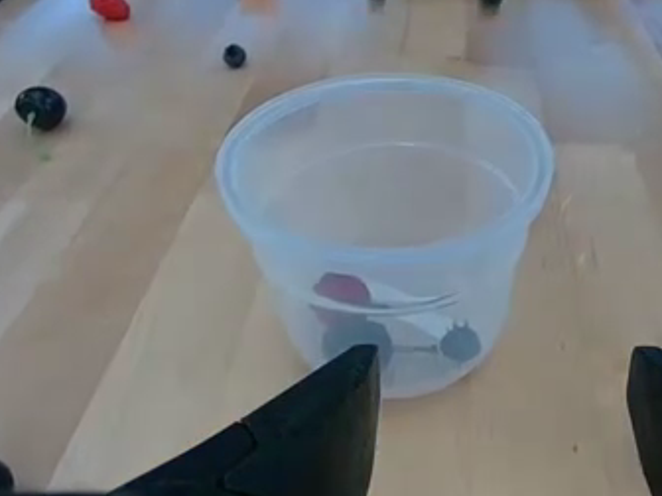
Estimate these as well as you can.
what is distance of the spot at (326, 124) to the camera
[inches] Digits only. 9.5
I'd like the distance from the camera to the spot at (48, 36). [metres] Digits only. 0.513
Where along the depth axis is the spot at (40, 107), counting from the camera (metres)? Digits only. 0.401
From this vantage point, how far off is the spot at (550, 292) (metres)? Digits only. 0.264
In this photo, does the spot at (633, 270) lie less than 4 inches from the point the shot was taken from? No.
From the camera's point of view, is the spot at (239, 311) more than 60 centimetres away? No.
